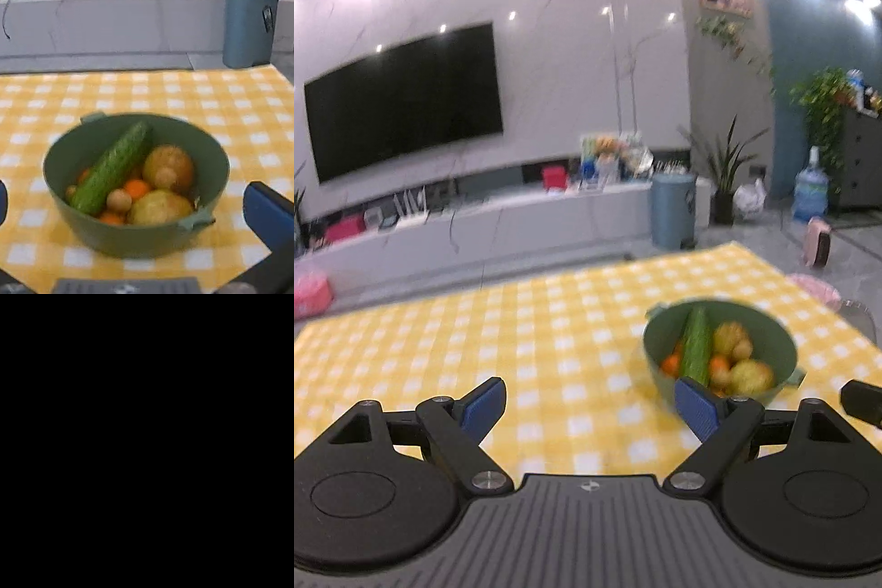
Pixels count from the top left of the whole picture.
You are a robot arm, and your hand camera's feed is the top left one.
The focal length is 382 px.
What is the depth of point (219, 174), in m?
0.400
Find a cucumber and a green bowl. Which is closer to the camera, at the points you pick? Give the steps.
Cucumber: pixel (114, 168), depth ≈ 40.3 cm
Green bowl: pixel (132, 234), depth ≈ 31.9 cm
Comparison: 31.9 < 40.3
Closer to the camera: green bowl
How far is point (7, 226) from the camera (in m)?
0.413
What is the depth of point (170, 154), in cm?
42.6
